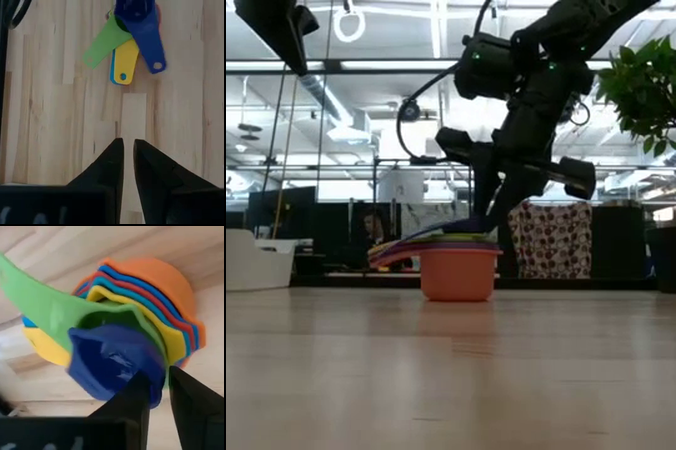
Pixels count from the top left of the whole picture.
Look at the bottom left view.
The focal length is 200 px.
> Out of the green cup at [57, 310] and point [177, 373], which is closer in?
Point [177, 373], I think.
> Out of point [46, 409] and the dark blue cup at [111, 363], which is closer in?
The dark blue cup at [111, 363], I think.
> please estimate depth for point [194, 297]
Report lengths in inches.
5.9in from the camera.
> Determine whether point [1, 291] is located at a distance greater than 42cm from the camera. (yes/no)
no
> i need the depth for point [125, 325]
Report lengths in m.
About 0.106m.
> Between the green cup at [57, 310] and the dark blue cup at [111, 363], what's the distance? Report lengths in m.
~0.044m
